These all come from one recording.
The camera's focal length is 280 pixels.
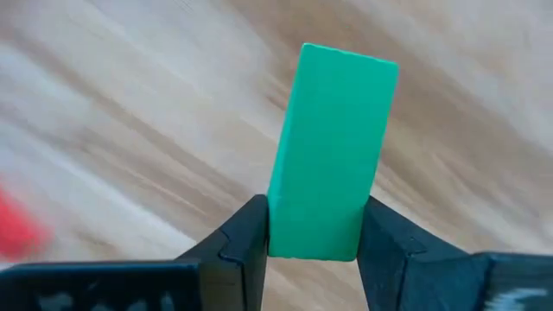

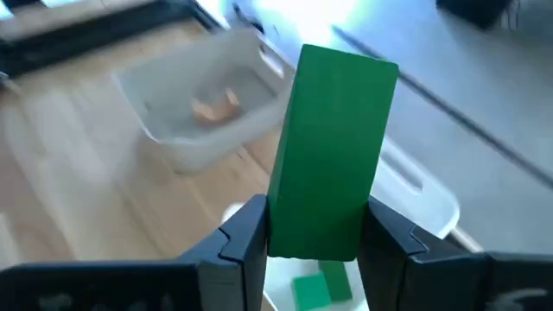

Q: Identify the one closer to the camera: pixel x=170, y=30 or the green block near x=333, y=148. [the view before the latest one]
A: green block near x=333, y=148
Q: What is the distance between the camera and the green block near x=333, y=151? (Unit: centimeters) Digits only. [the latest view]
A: 8.4
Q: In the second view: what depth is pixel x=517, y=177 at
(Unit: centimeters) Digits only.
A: 148.2
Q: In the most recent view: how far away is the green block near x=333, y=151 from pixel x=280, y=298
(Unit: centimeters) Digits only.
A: 24.9
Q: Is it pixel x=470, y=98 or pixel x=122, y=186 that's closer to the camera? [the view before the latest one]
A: pixel x=470, y=98
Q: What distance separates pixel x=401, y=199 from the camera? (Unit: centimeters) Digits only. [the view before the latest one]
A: 16.2
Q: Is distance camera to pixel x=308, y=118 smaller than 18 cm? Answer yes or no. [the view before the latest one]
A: Yes.
